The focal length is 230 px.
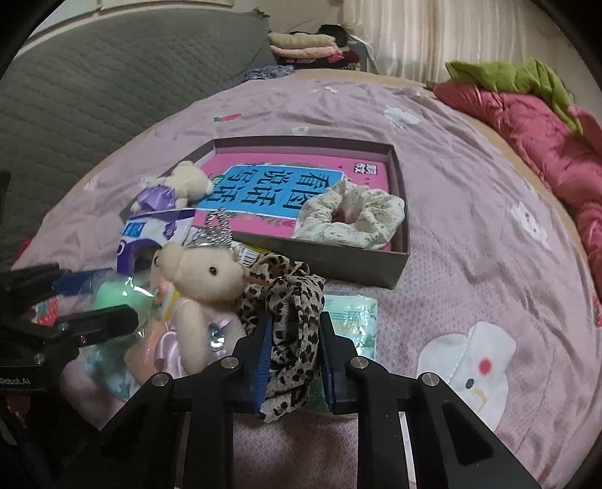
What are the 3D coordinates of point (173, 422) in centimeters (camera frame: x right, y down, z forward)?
(-3.9, 5.2, 5.1)

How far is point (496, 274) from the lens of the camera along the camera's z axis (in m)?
0.168

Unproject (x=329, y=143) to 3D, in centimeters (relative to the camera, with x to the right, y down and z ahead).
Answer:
(4.9, -17.2, 31.7)

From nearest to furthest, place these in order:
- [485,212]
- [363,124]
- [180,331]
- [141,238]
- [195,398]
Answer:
[195,398] < [180,331] < [141,238] < [485,212] < [363,124]

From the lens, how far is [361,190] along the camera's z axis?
0.632ft

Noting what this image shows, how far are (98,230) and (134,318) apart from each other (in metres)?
0.246

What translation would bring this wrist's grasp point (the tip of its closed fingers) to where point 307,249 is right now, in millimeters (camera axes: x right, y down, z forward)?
(6, -42, 33)

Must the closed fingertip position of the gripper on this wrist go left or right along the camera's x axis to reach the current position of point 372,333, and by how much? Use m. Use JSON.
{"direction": "right", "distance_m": 0.045}

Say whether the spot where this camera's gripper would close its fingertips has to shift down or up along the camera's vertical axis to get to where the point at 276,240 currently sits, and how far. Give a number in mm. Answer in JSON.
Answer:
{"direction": "up", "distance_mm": 49}

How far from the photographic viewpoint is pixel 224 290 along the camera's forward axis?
4.53 inches

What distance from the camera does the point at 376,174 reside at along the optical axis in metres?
0.281

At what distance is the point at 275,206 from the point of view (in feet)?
0.794

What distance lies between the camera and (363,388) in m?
0.068

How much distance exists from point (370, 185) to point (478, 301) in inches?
7.09

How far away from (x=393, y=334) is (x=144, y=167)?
479mm

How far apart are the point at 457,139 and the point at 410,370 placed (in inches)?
19.91

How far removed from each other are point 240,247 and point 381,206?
112mm

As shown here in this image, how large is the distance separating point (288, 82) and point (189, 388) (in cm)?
98.9

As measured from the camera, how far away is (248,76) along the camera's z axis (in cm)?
103.9

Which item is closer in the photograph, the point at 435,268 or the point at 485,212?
the point at 435,268

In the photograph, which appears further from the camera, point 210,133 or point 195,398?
point 210,133

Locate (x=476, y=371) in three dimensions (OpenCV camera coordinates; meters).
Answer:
(0.129, 0.082, 0.115)

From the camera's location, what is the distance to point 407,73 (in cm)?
174.7

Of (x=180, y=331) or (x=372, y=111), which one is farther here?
(x=372, y=111)

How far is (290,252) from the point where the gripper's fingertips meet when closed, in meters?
0.057

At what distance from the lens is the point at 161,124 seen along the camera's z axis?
0.568m

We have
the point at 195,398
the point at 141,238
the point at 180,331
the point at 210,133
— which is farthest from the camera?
the point at 210,133
